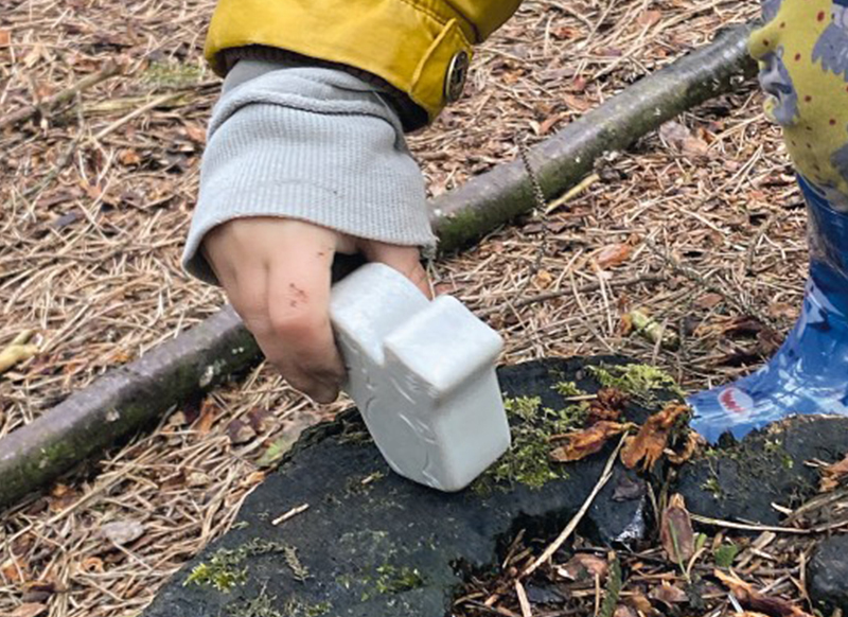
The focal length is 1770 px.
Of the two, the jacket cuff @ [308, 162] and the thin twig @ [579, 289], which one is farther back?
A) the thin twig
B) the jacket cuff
A) the thin twig
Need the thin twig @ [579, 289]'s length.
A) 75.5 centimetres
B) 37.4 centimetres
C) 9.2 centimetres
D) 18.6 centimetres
C) 9.2 centimetres
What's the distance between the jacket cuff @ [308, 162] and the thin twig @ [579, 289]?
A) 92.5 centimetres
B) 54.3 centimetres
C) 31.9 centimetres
C) 31.9 centimetres
